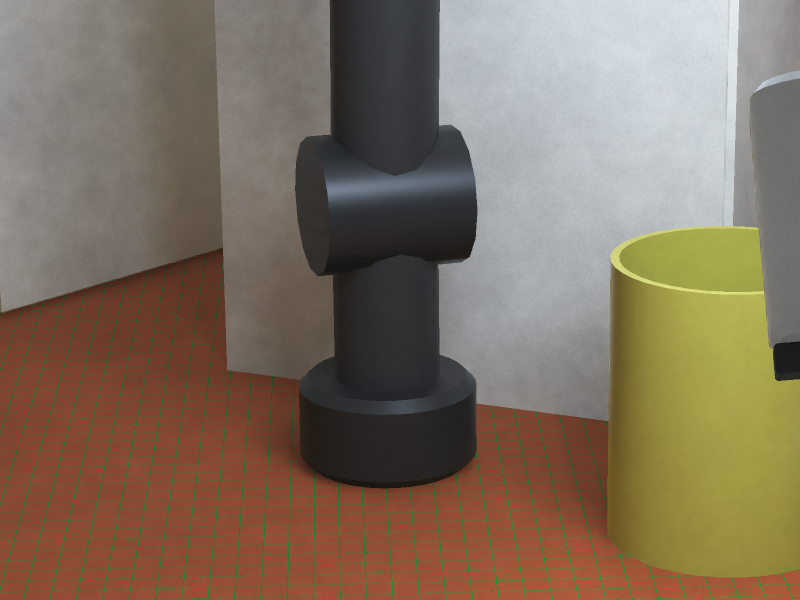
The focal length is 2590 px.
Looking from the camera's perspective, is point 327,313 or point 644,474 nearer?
point 644,474

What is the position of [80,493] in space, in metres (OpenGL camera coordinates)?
(-0.120, -0.073, -0.975)

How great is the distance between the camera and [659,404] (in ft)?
2.902

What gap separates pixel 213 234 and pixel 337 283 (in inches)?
11.78

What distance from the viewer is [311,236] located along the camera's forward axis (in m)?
0.971

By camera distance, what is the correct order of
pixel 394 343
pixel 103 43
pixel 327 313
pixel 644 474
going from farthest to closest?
pixel 103 43 → pixel 327 313 → pixel 394 343 → pixel 644 474

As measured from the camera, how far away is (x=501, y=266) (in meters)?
1.041

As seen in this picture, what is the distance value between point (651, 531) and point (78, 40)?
414mm

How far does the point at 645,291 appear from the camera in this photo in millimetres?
877

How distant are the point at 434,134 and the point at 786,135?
47.1 cm

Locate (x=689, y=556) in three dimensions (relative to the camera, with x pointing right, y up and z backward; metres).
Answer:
(0.100, -0.089, -0.895)

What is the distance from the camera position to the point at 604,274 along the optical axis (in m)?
1.024

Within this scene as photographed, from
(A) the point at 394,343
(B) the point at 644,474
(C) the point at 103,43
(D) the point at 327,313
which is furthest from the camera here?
(C) the point at 103,43

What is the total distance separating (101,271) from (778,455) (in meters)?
0.435

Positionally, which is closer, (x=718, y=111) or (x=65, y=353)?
(x=718, y=111)

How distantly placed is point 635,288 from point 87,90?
0.391m

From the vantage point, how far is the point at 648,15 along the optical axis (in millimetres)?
986

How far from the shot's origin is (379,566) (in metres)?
0.907

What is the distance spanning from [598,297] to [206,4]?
11.81 inches

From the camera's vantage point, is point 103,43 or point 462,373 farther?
point 103,43

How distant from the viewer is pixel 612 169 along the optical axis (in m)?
1.010

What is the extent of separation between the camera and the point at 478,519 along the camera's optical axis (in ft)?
3.104

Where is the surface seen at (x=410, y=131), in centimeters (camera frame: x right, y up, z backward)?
(0.4, 6.2, -94.6)
